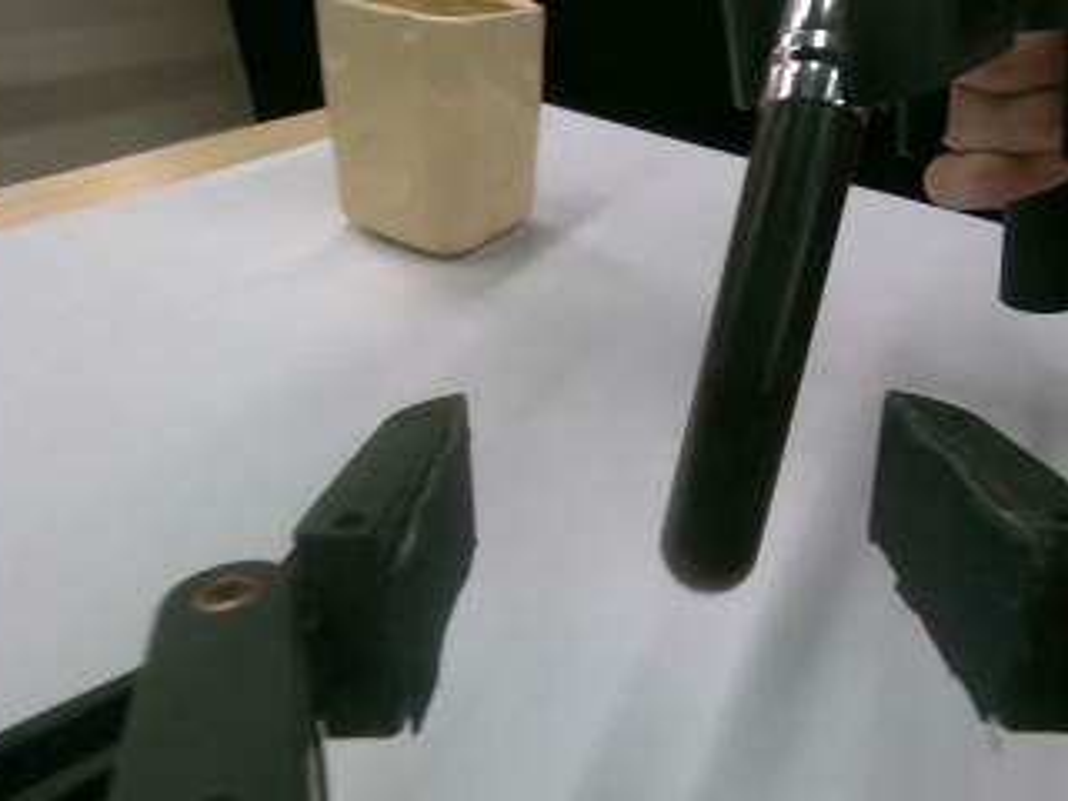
Suppose the black handle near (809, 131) and the cup traded spots. Would the black handle then be nearer the camera than the cup? -> No
If a box is put right beside the cup on its left-hand side in the picture, is it horizontally closer to the black handle than the cup is? -> No
If a grasp were aimed at the exact centre of this view, on which side of the black handle would the gripper close, left or right? -> Left
If both were the same real size, which would look bigger in the photo: the cup or the black handle? -> The black handle
